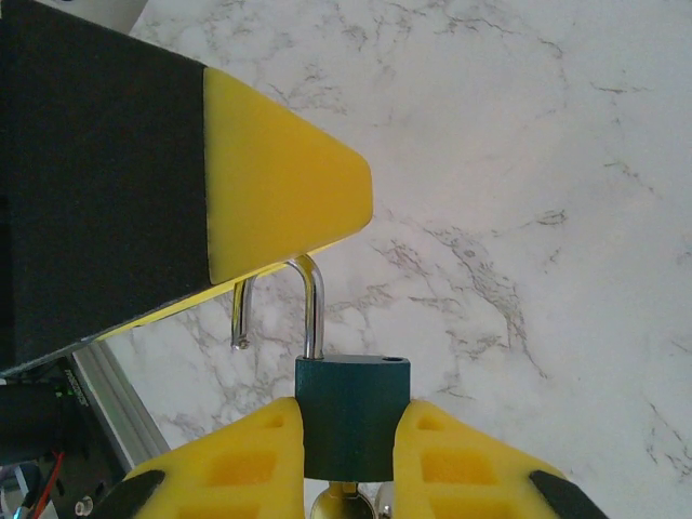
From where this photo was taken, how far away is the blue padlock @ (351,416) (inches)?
Approximately 3.3 in.
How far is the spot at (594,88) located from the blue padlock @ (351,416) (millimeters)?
Close to 219 mm.
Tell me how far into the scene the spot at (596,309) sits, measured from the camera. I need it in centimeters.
About 19.8 cm from the camera.
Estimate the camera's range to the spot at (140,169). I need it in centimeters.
Somewhere near 6.5 cm.
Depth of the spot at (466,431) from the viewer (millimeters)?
About 76 mm from the camera.
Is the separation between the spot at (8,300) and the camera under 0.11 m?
yep
